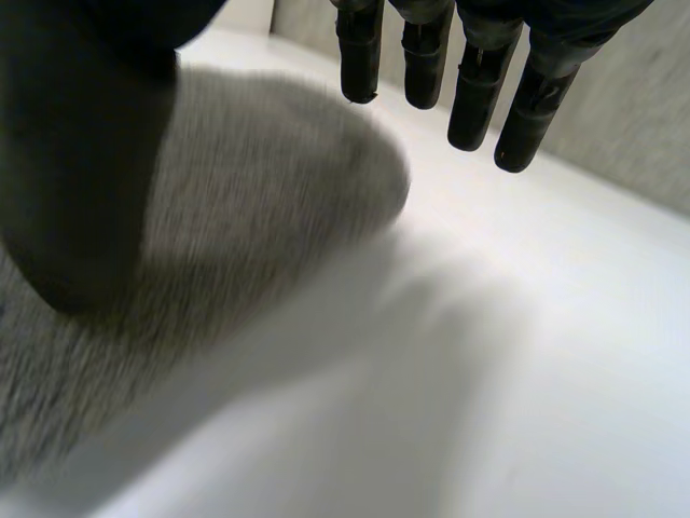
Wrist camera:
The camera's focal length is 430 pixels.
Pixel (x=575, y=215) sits 448 mm from the camera.
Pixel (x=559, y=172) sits 541 mm from the camera.
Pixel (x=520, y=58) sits 583 mm from the camera.
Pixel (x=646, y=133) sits 509 mm from the camera.
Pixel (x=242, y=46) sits 700 mm from the camera.
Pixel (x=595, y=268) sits 367 mm from the camera.
